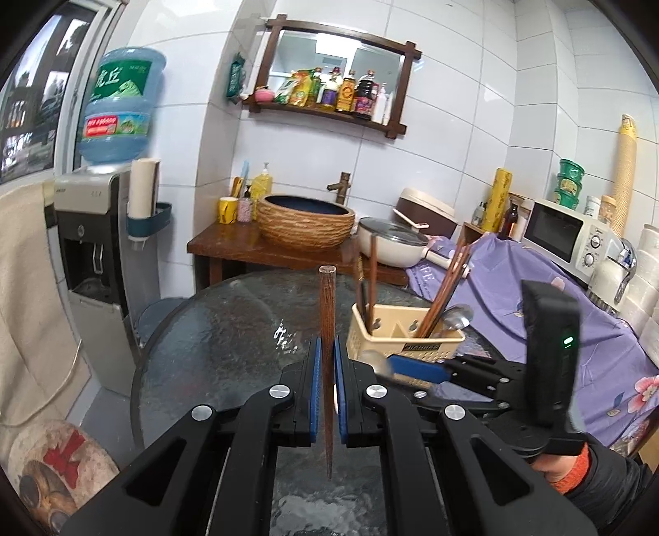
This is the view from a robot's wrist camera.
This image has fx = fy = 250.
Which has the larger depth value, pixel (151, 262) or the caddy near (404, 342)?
Pixel (151, 262).
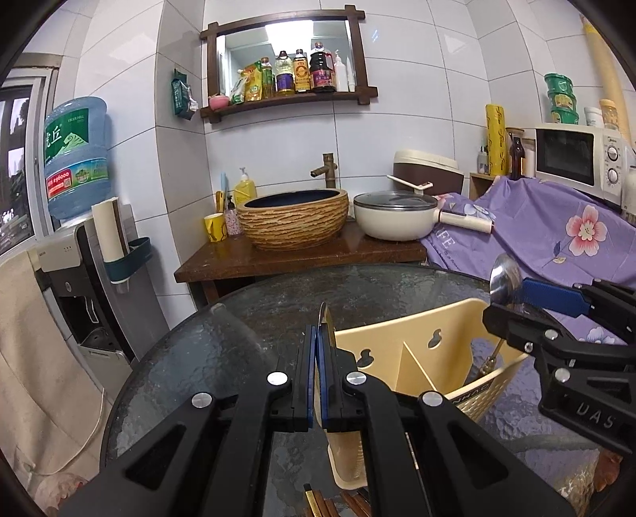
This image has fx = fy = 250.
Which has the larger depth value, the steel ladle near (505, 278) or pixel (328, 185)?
Pixel (328, 185).
